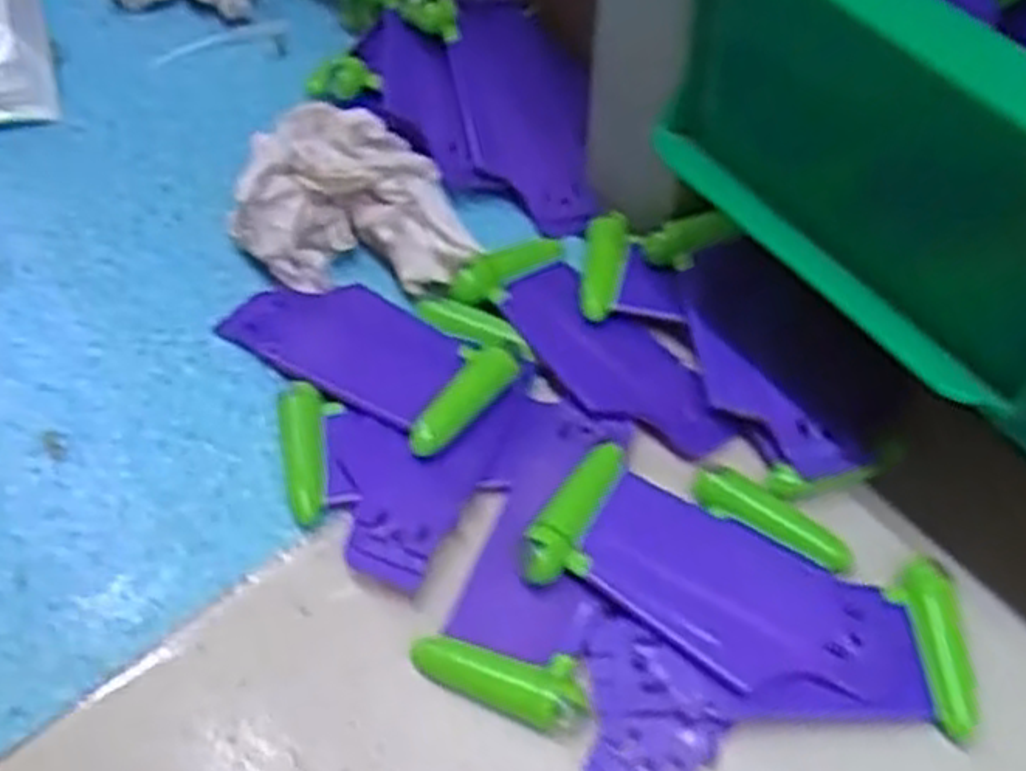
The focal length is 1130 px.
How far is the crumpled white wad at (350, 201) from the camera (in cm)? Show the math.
Opposite edges: (231, 235), (472, 235)
Real size ≈ 7.3 cm
Apparent size = 472 − 231 = 241 px
Distance from the camera = focal length × real size ÷ apparent size = 1130 × 7.3 ÷ 241 = 34.2 cm
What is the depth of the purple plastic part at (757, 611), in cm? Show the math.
Opposite edges: (582, 543), (933, 712)
Real size ≈ 9.6 cm
Apparent size = √((933 − 582)² + (712 − 543)²) = 390 px
Distance from the camera = focal length × real size ÷ apparent size = 1130 × 9.6 ÷ 390 = 27.8 cm
